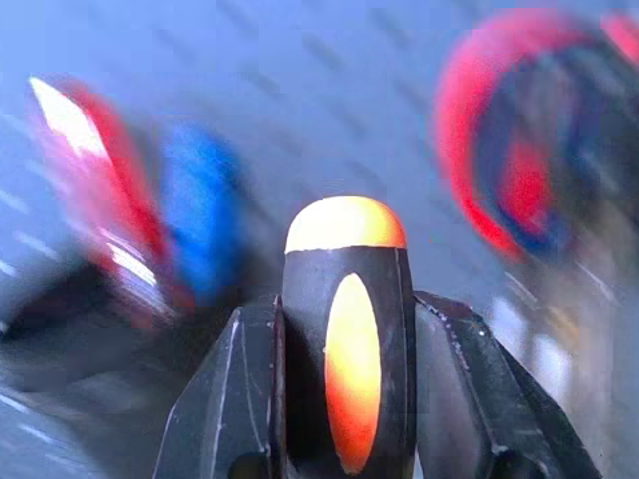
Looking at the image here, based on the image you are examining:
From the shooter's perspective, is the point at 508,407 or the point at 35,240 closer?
the point at 508,407

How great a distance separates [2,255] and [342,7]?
0.195m

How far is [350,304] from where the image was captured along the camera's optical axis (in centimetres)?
8.7

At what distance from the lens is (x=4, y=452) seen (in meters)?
0.325

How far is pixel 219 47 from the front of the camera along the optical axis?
0.684 feet

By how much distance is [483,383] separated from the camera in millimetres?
70

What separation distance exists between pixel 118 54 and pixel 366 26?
9.8 cm

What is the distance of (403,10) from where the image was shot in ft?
0.650

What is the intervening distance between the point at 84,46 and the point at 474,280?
19.3cm

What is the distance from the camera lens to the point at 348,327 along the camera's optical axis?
0.283ft

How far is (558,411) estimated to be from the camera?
0.068m

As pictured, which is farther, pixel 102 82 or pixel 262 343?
pixel 102 82

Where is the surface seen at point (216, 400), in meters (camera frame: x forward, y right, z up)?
(0.068, -0.013, -0.021)

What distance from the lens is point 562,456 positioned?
2.45 inches

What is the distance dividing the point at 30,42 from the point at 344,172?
0.453 feet

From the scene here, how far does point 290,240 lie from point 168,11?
0.478 feet

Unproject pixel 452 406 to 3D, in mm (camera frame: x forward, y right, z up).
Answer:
(72, 18, -23)

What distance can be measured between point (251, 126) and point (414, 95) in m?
0.067

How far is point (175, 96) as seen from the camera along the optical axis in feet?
0.711

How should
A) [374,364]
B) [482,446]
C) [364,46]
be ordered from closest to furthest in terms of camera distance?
[482,446], [374,364], [364,46]

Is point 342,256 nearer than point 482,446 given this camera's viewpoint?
No

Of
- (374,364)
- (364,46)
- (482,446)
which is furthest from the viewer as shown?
(364,46)

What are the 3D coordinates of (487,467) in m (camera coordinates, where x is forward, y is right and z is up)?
(0.063, 0.020, -0.028)
